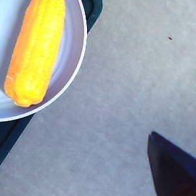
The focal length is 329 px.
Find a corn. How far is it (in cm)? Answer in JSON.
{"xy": [38, 44], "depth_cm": 33.5}
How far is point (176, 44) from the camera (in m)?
0.44
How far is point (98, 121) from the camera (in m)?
0.39
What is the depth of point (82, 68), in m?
0.40
